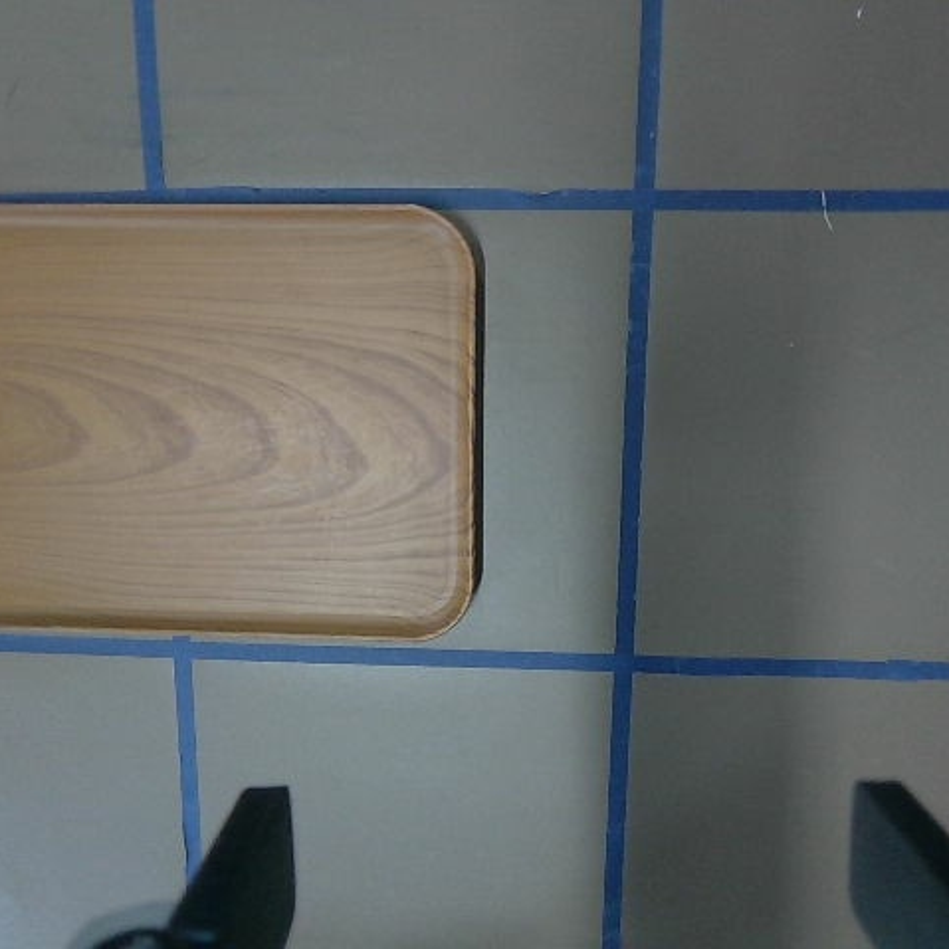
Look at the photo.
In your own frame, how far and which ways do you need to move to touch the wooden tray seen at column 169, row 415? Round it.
left by 18 centimeters, up by 6 centimeters and forward by 33 centimeters

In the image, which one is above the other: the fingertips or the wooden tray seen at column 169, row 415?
the wooden tray seen at column 169, row 415

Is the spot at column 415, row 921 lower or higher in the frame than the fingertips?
lower

